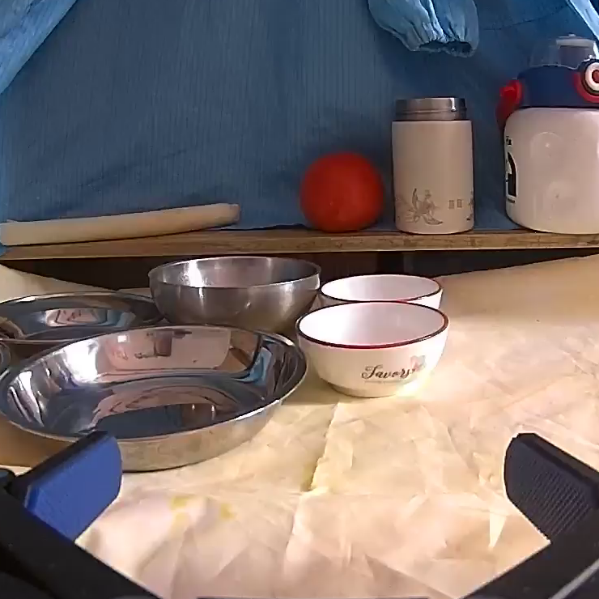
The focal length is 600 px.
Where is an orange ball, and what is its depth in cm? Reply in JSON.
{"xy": [343, 193], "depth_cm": 48.2}
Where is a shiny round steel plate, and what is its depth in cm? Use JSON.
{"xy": [176, 393], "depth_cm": 31.8}
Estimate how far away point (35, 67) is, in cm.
51.1
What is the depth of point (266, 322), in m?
0.397
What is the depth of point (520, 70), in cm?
48.8
